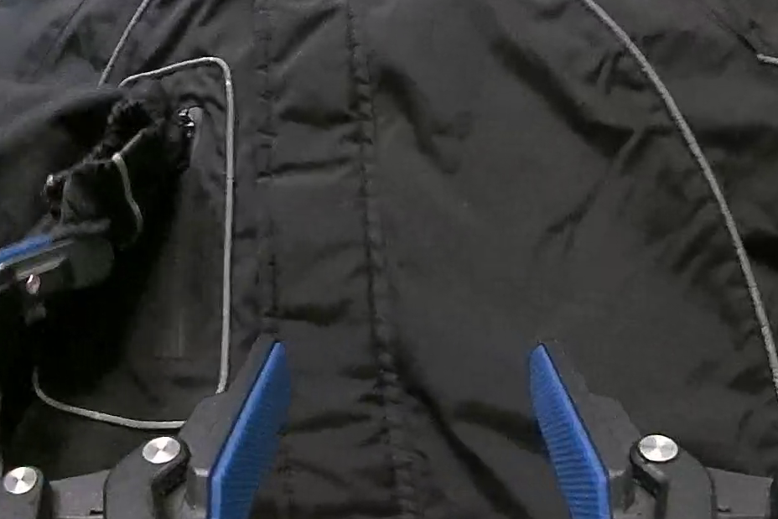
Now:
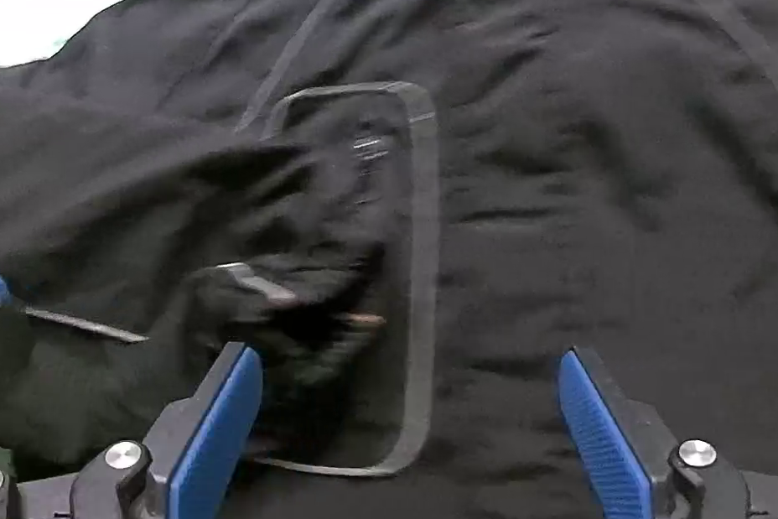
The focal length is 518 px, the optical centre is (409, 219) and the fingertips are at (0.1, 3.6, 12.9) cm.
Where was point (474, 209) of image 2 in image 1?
[275, 164]
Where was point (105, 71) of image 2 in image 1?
out of view
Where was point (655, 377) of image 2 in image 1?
[470, 320]
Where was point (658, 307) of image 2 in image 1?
[463, 247]
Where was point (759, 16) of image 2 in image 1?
out of view
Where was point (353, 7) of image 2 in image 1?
out of view
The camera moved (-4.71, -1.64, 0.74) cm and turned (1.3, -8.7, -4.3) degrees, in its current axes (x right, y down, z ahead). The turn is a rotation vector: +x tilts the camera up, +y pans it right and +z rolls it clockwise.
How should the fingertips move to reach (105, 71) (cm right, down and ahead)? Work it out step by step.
Match in image 1: out of view, so can't triangulate
Depth ≈ 25.0 cm
Right of the camera ≈ -17.3 cm
Down from the camera ≈ -8.4 cm
From the fingertips = (right, down, depth) − fingertips = (-17.3, -8.4, 25.0) − (0.1, 3.6, 12.9) = (-17.4, -12.0, 12.1) cm
Between the fingers? no
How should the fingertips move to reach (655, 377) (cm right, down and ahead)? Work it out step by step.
Match in image 1: (470, 320)
Lens distortion: too large to triangulate
Depth ≈ 17.0 cm
Right of the camera ≈ 9.1 cm
Down from the camera ≈ 5.9 cm
From the fingertips = (right, down, depth) − fingertips = (9.1, 5.9, 17.0) − (0.1, 3.6, 12.9) = (9.0, 2.3, 4.1) cm
Between the fingers? no
